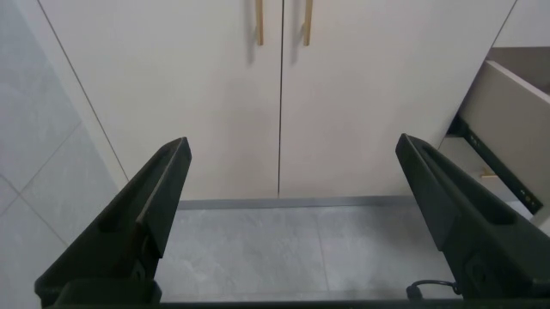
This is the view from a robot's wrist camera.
Which one is deeper in the image, the spot at (469, 111) or the spot at (352, 268)?
Answer: spot at (352, 268)
Compared with the spot at (21, 82), is the spot at (232, 273) closer to the camera? Yes or no?
Answer: no
Please report the distance between the lens and the closed cabinet doors at (275, 94). [m] Roughly is fine. Number only.
Answer: 0.59
